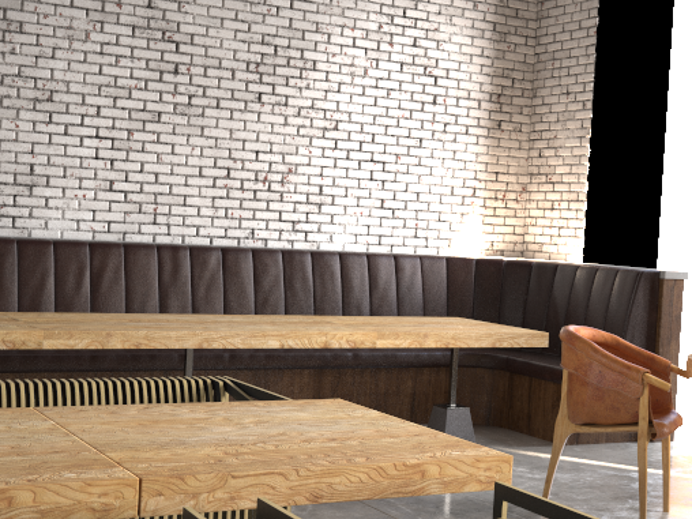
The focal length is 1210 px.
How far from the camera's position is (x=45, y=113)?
7.93 meters

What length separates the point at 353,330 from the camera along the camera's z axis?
6633mm

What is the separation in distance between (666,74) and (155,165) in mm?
4012

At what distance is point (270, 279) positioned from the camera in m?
8.16

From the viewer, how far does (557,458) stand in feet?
19.1

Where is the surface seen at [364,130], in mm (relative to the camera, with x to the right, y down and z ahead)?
(140, -960, 8995)

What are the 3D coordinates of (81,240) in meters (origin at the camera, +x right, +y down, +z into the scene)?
(-1.65, -0.12, 7.68)

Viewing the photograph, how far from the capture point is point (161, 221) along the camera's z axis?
27.3ft

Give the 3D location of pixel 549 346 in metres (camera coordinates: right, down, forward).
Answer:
(1.44, 0.62, 8.46)

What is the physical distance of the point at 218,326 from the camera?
255 inches

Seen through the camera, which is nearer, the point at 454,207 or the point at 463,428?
the point at 463,428

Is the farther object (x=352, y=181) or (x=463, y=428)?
(x=352, y=181)

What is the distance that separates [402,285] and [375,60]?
5.63 feet

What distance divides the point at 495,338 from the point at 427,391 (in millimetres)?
1363

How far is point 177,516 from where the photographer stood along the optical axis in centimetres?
401

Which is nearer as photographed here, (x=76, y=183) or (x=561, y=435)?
(x=561, y=435)

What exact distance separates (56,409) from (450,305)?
17.9 ft

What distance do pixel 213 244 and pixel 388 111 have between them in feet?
5.72

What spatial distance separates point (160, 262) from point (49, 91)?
131cm

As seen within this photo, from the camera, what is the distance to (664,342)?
7.91 m

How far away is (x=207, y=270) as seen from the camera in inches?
314

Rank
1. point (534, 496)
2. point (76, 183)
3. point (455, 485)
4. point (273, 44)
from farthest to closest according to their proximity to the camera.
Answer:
point (273, 44), point (76, 183), point (455, 485), point (534, 496)

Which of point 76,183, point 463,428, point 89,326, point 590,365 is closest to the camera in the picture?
point 590,365
